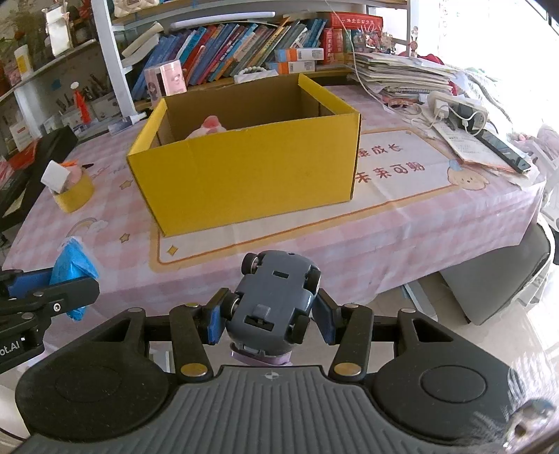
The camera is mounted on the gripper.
Is the open yellow cardboard box at [251, 174] nearer than 60cm to the camera or not? True or false?
true
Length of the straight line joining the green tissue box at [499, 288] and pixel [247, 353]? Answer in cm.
can't see any green tissue box
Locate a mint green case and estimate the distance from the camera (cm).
not in this picture
Find a small grey toy car. Give the pixel, then the depth in cm.
[275, 290], 12.4cm
